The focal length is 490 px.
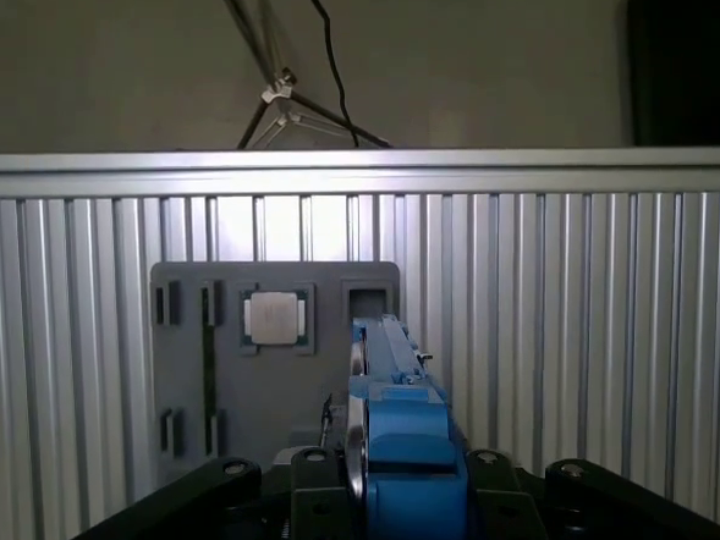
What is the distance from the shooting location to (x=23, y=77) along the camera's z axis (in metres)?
1.215

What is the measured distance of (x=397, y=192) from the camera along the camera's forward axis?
16.29 inches

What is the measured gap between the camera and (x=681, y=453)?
0.426 m

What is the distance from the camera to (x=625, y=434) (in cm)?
42.9

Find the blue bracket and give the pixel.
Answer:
[389,384]

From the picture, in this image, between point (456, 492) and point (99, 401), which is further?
point (99, 401)

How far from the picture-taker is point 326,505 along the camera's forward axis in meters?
0.091

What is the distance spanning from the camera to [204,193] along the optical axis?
404 millimetres

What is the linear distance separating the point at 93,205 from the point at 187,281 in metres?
0.105

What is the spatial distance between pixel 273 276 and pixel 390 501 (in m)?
0.310

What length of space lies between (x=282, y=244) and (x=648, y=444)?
366 millimetres

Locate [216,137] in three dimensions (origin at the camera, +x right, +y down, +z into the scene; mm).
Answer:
(-365, -338, 1229)

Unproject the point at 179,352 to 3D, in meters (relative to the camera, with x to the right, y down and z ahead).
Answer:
(-0.150, 0.068, 0.397)

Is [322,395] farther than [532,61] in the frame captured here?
No

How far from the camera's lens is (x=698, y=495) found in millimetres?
428

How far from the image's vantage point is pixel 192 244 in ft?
1.331

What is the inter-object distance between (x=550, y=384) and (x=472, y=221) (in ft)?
0.514
